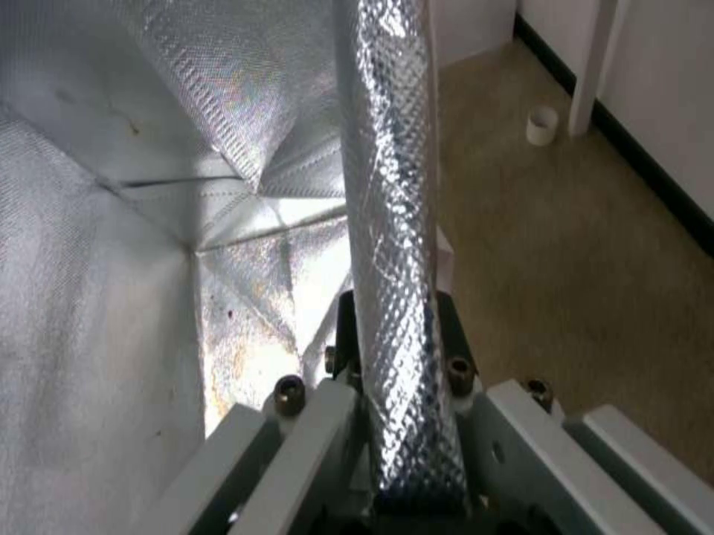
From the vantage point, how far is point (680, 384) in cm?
69.1

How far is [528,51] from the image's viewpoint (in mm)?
1261

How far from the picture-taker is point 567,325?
79.0 centimetres

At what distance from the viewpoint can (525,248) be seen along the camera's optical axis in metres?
0.903

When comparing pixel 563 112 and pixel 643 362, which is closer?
pixel 643 362

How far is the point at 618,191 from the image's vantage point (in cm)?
92.4

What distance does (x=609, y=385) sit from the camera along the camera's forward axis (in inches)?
28.16

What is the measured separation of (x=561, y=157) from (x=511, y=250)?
29.7 cm

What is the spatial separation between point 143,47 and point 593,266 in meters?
0.959

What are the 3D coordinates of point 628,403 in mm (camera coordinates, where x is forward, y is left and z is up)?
(692, -527, -194)

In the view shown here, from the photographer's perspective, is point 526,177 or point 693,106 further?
point 526,177

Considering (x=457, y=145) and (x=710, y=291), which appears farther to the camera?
(x=457, y=145)

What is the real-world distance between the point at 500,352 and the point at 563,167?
1.589 ft

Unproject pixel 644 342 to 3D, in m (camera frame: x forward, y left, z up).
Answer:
(0.742, -0.598, -0.112)

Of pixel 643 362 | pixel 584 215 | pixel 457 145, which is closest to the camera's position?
pixel 643 362

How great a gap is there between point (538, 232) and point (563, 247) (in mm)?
64

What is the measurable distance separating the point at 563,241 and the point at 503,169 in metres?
0.238

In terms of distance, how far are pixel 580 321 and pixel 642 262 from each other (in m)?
0.197

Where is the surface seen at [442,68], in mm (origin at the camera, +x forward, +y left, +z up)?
(1308, -312, 553)

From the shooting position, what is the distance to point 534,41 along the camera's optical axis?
125.2 centimetres

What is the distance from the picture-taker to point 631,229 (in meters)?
0.868

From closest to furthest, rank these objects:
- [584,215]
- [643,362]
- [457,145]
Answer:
[643,362]
[584,215]
[457,145]

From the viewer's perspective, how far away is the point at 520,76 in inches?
47.72
